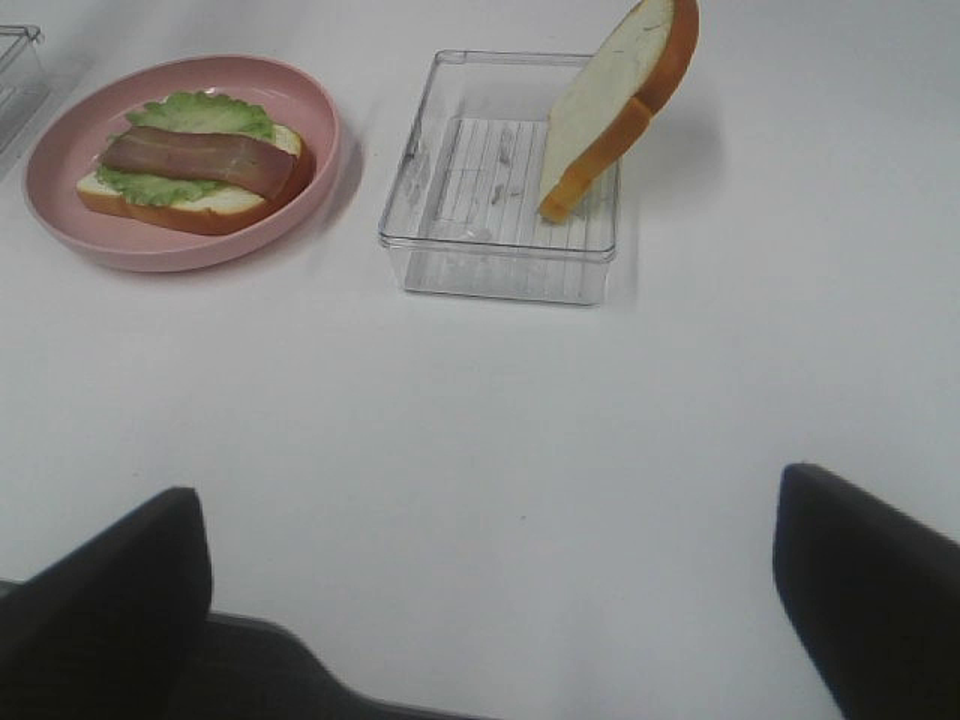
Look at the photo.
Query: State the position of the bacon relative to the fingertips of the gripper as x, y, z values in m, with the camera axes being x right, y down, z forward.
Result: (-0.144, -0.136, 0.351)
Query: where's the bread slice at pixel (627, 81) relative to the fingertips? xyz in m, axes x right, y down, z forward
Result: (0.082, -0.170, 0.298)
